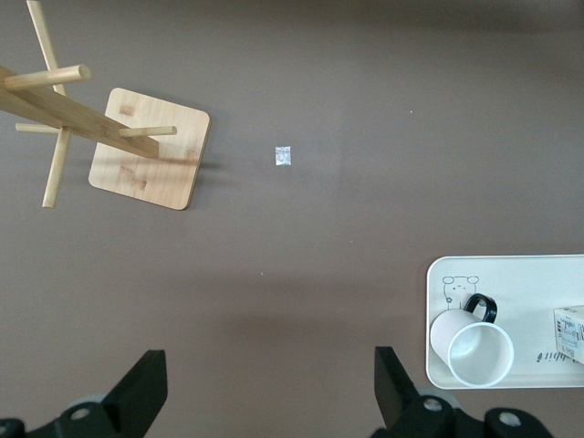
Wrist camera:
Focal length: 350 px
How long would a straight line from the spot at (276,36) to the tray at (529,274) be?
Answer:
About 55.9 cm.
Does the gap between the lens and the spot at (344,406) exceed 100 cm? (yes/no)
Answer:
No.
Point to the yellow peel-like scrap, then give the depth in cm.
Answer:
Yellow peel-like scrap not found.
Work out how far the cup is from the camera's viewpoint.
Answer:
About 57.3 cm.
